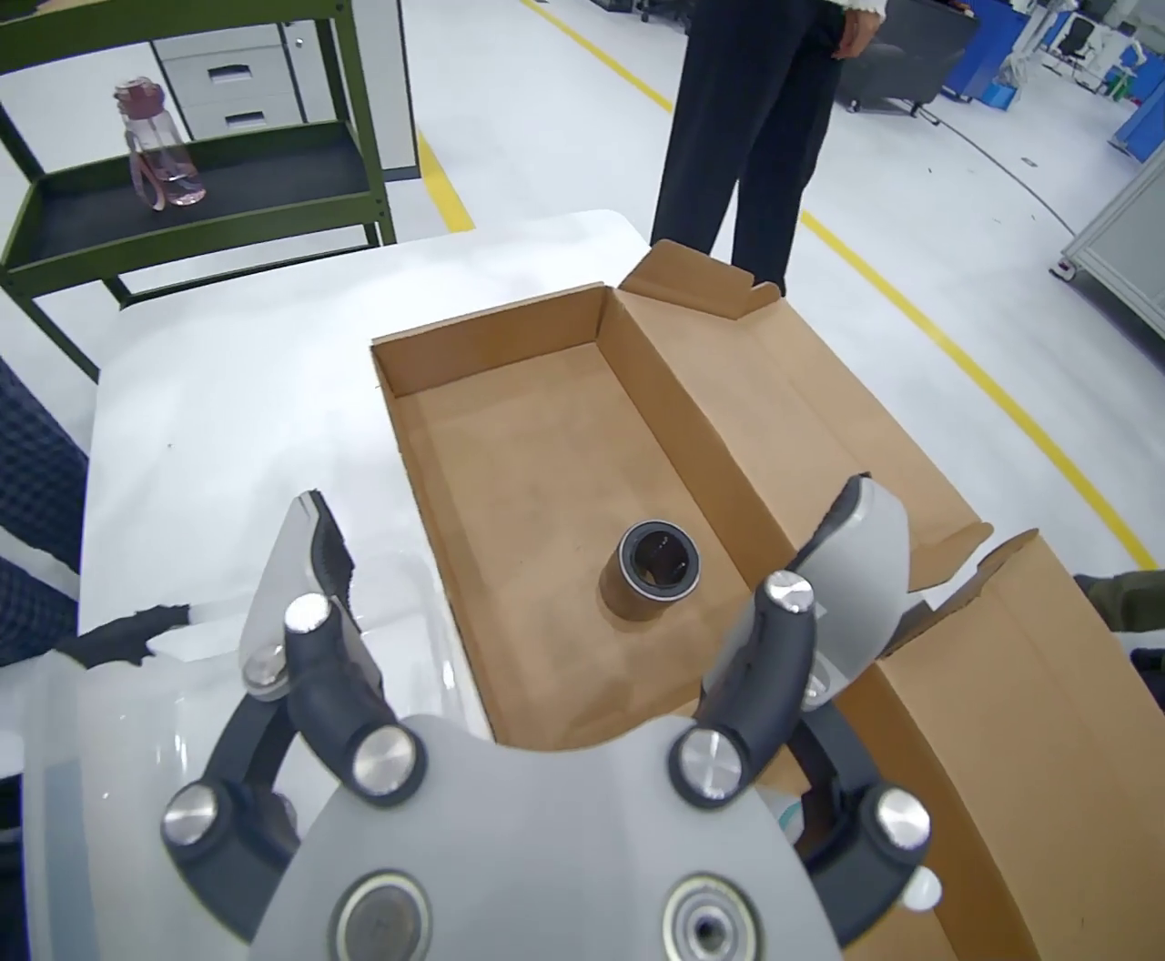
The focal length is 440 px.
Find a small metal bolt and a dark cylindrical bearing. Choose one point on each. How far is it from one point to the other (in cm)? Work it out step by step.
Small metal bolt: pixel (192, 812), depth ≈ 6.3 cm
Dark cylindrical bearing: pixel (657, 551), depth ≈ 28.2 cm
Difference in the image plane ≈ 11.8 cm
Depth difference = 28.2 - 6.3 = 21.9 cm
Total distance = √(difference in the image plane² + depth difference²) = √(11.8² + 21.9²) = 24.9 cm
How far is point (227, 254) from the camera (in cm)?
132.9
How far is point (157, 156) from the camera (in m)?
0.740
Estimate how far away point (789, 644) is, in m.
0.076
